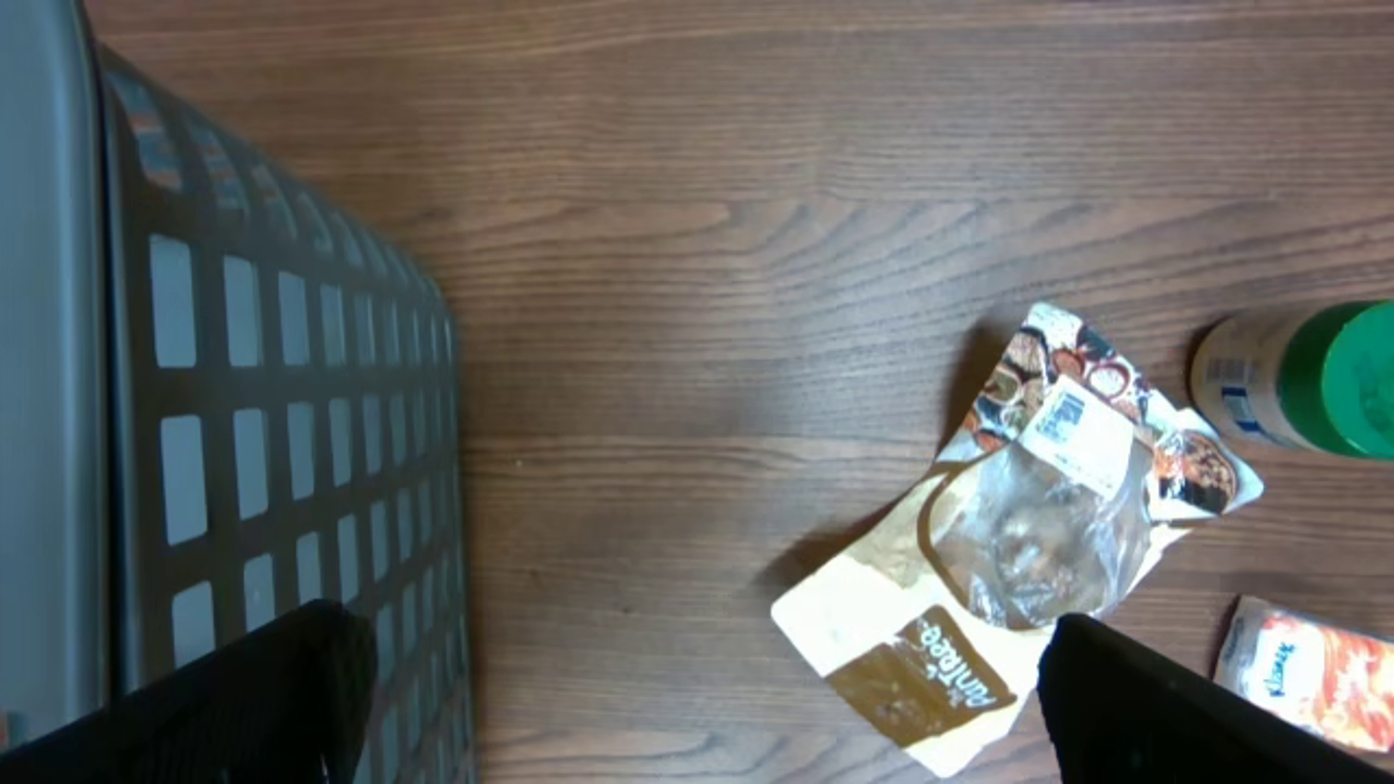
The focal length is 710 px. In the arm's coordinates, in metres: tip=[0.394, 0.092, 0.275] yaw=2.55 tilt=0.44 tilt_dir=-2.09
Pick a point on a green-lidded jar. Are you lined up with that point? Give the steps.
Green-lidded jar: pixel (1294, 362)
Going straight down, the gripper lands at: (715, 449)
Error right in the picture ≈ 0.243 m
Error up in the picture ≈ 0.047 m
Picture right, in the arm's axes = (cos(yaw), sin(yaw)) = (cos(2.55), sin(2.55)) = (-0.830, 0.558)
Picture up, in the arm's axes = (-sin(yaw), cos(yaw)) = (-0.558, -0.830)
Move = error right × picture right + error up × picture up = 0.243 × (-0.830, 0.558) + 0.047 × (-0.558, -0.830) = (-0.228, 0.097) m
Goal = tip + move = (0.394, 0.092) + (-0.228, 0.097) = (0.166, 0.189) m
Length of the move = √((-0.228)² + 0.097²) = 0.248 m
Lined up (within 0.02 m)? 0.248 ≥ 0.02, so no
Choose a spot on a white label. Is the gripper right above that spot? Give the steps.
White label: pixel (1077, 434)
Going straight down, the gripper lands at: (715, 449)
Error right in the picture ≈ 0.165 m
Error up in the picture ≈ 0.014 m
Picture right, in the arm's axes = (cos(yaw), sin(yaw)) = (cos(2.55), sin(2.55)) = (-0.830, 0.558)
Picture up, in the arm's axes = (-sin(yaw), cos(yaw)) = (-0.558, -0.830)
Move = error right × picture right + error up × picture up = 0.165 × (-0.830, 0.558) + 0.014 × (-0.558, -0.830) = (-0.145, 0.080) m
Goal = tip + move = (0.394, 0.092) + (-0.145, 0.080) = (0.249, 0.172) m
Length of the move = √((-0.145)² + 0.080²) = 0.166 m
Lined up (within 0.02 m)? 0.166 ≥ 0.02, so no
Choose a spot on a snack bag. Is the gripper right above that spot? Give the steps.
Snack bag: pixel (1077, 478)
Going straight down, the gripper lands at: (715, 449)
Error right in the picture ≈ 0.167 m
Error up in the picture ≈ -0.006 m
Picture right, in the arm's axes = (cos(yaw), sin(yaw)) = (cos(2.55), sin(2.55)) = (-0.830, 0.558)
Picture up, in the arm's axes = (-sin(yaw), cos(yaw)) = (-0.558, -0.830)
Move = error right × picture right + error up × picture up = 0.167 × (-0.830, 0.558) + (-0.006) × (-0.558, -0.830) = (-0.135, 0.098) m
Goal = tip + move = (0.394, 0.092) + (-0.135, 0.098) = (0.259, 0.190) m
Length of the move = √((-0.135)² + 0.098²) = 0.167 m
Lined up (within 0.02 m)? 0.167 ≥ 0.02, so no
